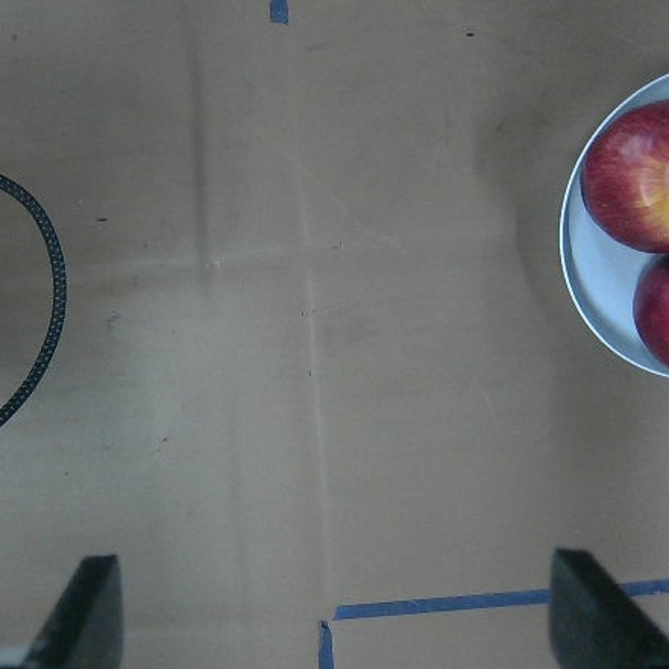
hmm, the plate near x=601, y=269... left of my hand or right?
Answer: Right.
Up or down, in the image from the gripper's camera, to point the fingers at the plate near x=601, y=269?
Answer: Up.
